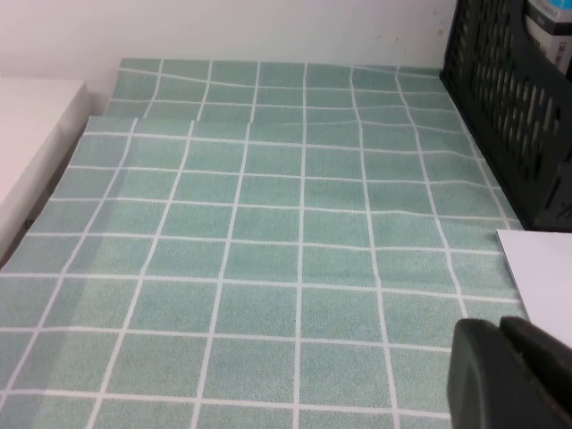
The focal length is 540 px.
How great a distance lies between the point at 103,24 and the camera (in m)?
0.54

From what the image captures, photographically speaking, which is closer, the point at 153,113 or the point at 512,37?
the point at 512,37

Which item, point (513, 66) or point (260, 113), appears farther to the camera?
point (260, 113)

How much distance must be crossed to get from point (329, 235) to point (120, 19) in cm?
32.9

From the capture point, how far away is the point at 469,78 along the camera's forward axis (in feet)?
1.59

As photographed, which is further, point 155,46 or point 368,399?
point 155,46

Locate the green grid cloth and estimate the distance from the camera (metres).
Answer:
(269, 224), 0.374 metres

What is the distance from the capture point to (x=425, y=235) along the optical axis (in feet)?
1.22

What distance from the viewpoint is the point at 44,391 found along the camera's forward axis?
10.63 inches

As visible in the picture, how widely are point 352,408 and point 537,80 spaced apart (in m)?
0.25

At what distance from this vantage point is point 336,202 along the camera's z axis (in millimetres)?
396

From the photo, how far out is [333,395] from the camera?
276 mm

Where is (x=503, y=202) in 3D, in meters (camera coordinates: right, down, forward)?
(0.159, -0.012, 0.405)

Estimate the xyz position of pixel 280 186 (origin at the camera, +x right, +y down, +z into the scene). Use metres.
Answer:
(-0.006, -0.025, 0.408)

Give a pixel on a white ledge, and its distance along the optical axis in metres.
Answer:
(27, 134), 0.444 metres

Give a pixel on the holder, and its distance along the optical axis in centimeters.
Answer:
(500, 107), 42.1 centimeters

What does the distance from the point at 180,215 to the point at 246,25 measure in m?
0.26

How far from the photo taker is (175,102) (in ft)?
1.65

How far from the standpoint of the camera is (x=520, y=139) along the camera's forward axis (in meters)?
0.39

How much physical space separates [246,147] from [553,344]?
36.8 cm
